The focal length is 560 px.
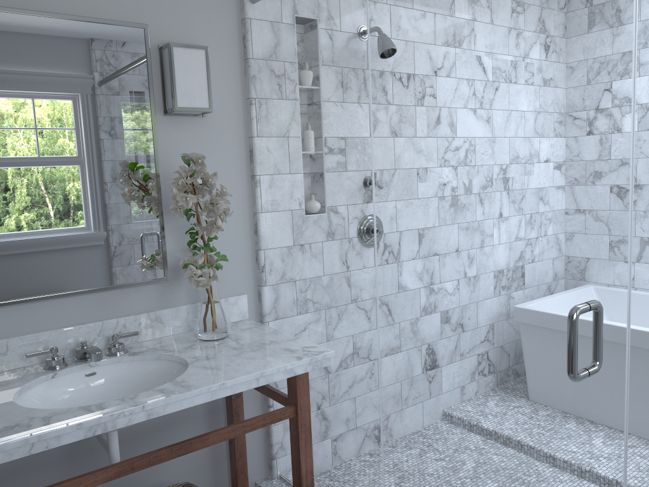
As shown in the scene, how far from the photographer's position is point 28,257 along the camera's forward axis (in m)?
1.92

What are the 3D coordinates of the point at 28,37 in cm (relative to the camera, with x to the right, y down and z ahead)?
(-99, -69, 187)

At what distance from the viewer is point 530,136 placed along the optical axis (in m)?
5.29

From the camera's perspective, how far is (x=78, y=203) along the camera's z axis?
78.9 inches

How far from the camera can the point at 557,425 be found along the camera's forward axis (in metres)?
3.81

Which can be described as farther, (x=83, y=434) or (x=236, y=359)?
(x=236, y=359)

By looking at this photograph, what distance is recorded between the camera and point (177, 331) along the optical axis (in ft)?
7.45

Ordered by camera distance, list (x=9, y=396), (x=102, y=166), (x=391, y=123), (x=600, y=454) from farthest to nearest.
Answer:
1. (x=391, y=123)
2. (x=600, y=454)
3. (x=102, y=166)
4. (x=9, y=396)

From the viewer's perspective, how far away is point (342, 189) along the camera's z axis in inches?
196

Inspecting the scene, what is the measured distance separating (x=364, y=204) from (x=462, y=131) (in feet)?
3.88

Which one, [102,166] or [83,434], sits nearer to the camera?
[83,434]

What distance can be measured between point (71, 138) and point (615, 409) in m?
3.66

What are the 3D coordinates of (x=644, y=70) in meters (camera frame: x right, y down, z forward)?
(2.93, -1.59, 5.15)

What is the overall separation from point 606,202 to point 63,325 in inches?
181

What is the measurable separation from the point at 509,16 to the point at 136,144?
4688 mm

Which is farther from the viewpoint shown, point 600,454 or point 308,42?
point 308,42

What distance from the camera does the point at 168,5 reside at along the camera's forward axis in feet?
7.13

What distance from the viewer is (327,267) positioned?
15.5ft

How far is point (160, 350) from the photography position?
81.3 inches

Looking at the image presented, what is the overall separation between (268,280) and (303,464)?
32.2 inches

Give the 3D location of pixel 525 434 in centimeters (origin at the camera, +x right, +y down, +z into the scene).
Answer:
(134, 127, 373)

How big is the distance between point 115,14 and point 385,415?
3260mm

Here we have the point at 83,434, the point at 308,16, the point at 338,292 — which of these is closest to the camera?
the point at 83,434
